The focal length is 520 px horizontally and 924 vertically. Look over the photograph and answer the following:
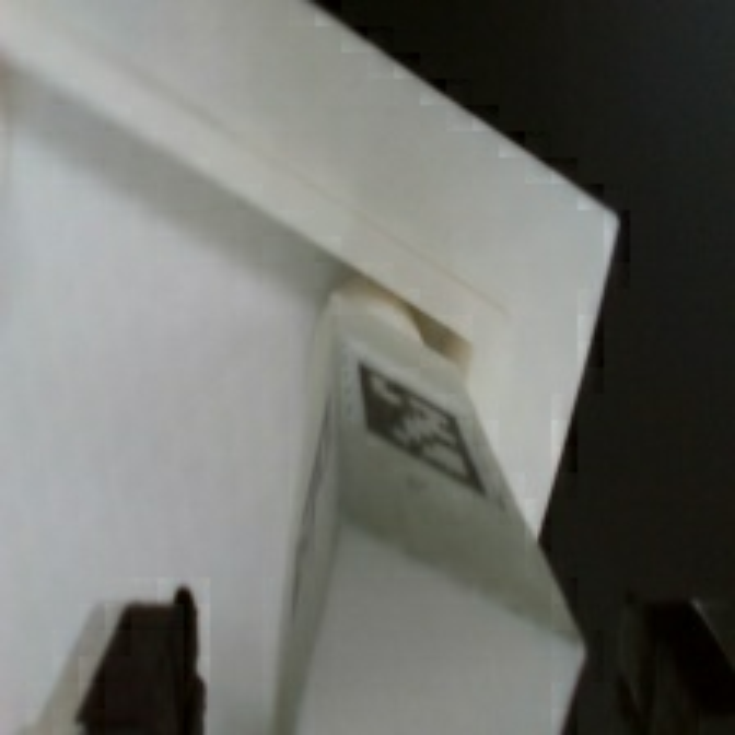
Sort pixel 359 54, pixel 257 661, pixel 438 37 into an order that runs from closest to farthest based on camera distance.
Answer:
pixel 359 54 < pixel 438 37 < pixel 257 661

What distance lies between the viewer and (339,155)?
113 mm

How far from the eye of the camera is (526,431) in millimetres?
127

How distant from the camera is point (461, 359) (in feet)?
0.412

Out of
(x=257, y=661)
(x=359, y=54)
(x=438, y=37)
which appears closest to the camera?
(x=359, y=54)

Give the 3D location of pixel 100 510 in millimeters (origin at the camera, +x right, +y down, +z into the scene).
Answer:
(-78, 24, 148)

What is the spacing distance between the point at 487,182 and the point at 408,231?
1.9cm

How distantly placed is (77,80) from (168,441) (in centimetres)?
6.0

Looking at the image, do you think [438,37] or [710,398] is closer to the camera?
[438,37]

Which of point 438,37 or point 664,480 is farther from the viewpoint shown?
point 664,480

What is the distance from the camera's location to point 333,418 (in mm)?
76

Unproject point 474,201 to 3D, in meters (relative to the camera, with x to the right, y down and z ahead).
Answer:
(0.023, -0.020, 0.118)

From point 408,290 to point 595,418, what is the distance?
0.073 m

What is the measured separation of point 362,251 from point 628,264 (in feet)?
0.275

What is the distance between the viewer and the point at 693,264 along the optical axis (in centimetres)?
15.3

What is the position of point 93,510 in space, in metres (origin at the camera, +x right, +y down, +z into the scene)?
(-0.079, 0.024, 0.148)

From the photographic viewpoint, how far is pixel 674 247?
0.151 m

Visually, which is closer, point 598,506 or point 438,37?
point 438,37

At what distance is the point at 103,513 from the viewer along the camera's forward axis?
0.148m

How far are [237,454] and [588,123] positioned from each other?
4.40 inches

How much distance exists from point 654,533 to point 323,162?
12.6 cm

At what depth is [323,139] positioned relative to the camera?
0.113 m

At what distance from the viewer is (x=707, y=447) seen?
0.162 m
